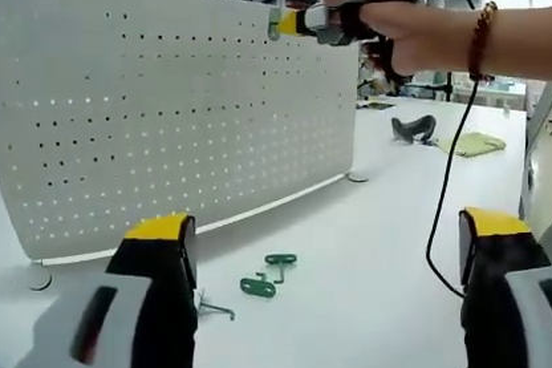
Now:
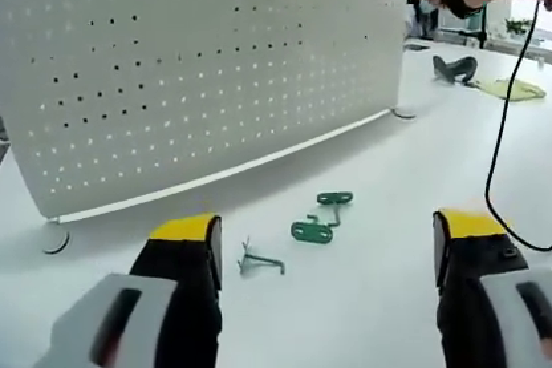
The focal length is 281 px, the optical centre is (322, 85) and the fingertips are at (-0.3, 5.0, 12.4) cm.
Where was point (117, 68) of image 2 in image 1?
[90, 120]
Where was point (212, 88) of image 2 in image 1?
[172, 144]
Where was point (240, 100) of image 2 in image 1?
[197, 155]
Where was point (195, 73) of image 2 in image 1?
[157, 130]
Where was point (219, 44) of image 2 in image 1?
[182, 104]
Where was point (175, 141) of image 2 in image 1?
[140, 189]
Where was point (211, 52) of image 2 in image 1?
[173, 111]
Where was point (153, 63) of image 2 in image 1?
[122, 118]
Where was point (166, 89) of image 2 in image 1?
[132, 142]
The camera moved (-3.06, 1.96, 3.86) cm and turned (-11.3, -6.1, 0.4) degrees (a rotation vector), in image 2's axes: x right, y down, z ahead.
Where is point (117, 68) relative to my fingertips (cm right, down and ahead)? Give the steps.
Same point in image 1: (90, 120)
Lens distortion: too large to triangulate
Depth ≈ 24.7 cm
Right of the camera ≈ -22.5 cm
Down from the camera ≈ -1.8 cm
Offset = (right, down, depth) − fingertips = (-22.5, -1.8, 24.7) − (-0.3, 5.0, 12.4) = (-22.2, -6.8, 12.3) cm
Would closing now pinch that exact spot? no
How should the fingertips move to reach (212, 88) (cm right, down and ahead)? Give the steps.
Same point in image 1: (172, 144)
Lens distortion: too large to triangulate
Depth ≈ 33.6 cm
Right of the camera ≈ -13.9 cm
Down from the camera ≈ 0.4 cm
Offset = (right, down, depth) − fingertips = (-13.9, 0.4, 33.6) − (-0.3, 5.0, 12.4) = (-13.6, -4.6, 21.2) cm
Would closing now pinch that exact spot? no
